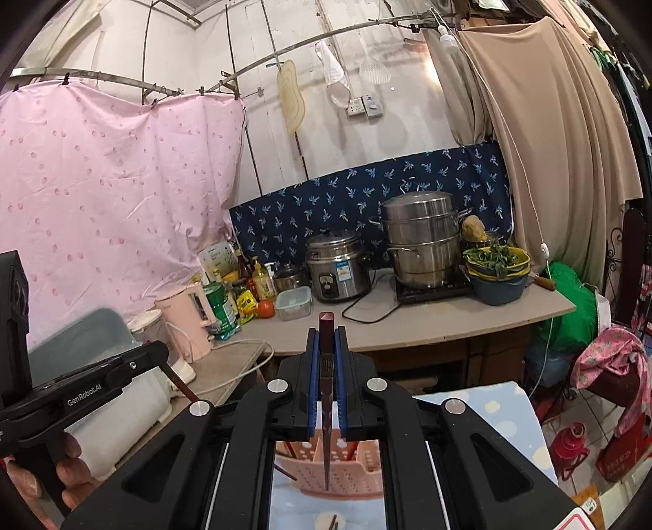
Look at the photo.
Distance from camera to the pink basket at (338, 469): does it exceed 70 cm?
No.
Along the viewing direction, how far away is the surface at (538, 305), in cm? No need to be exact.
60 cm.
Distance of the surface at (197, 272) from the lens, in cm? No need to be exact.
108 cm.
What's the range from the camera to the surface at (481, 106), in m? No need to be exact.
0.80 m.
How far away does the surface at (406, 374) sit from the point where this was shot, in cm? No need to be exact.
110 cm.
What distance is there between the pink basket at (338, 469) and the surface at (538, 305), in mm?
760 mm.
